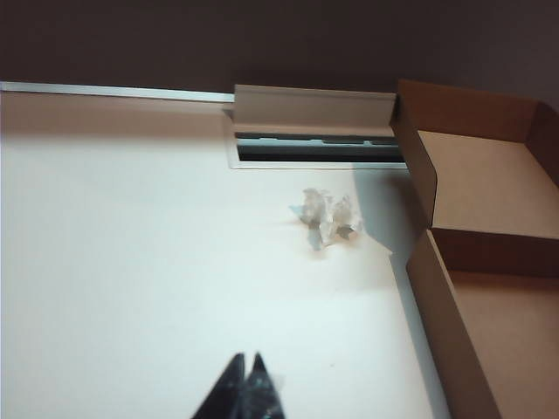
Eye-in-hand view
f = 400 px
**Question:** Lateral shift needed to align the end effector with the paper ball at <327, 214>?
**Answer:** right: 0.052 meters

**Question:** Lateral shift needed to align the end effector with the box at <489, 262>?
**Answer:** right: 0.225 meters

**Question:** What's the depth to the box at <489, 262>?
**Answer:** roughly 0.430 meters

**Question:** How far does the hand need to go straight ahead to be even with the paper ball at <327, 214>?
**Answer:** roughly 0.324 meters

